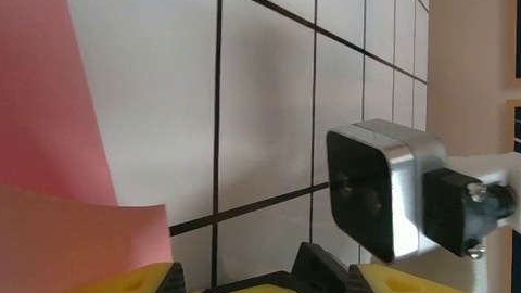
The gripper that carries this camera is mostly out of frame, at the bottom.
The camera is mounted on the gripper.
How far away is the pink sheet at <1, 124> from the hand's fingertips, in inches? 2.9
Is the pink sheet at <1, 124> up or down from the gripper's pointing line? up
